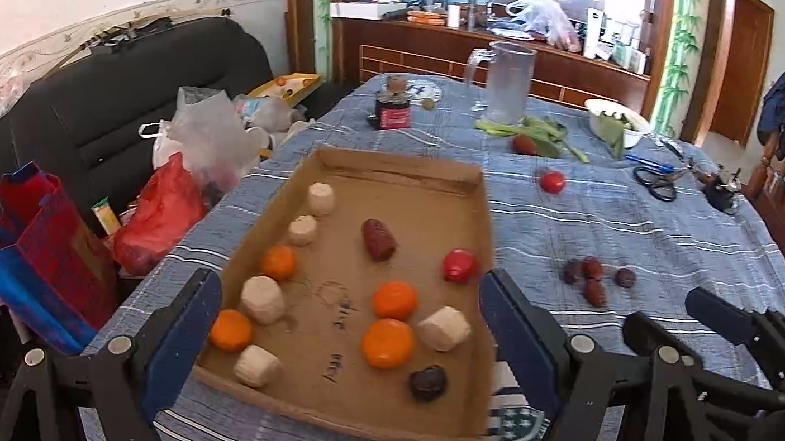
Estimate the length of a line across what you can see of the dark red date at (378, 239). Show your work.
Real size ≈ 4.1 cm
Edges: (368, 219), (388, 259)
Size in the image = √((388 − 368)² + (259 − 219)²) = 45 px
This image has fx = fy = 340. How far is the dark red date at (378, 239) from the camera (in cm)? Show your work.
Distance from the camera = focal length × real size ÷ size in the image = 340 × 4.1 ÷ 45 = 31.0 cm
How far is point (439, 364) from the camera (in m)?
0.21
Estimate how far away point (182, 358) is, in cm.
7.3
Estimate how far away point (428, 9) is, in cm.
115.4
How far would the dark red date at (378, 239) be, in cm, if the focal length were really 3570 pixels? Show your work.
Distance from the camera = focal length × real size ÷ size in the image = 3570 × 4.1 ÷ 45 = 325.3 cm
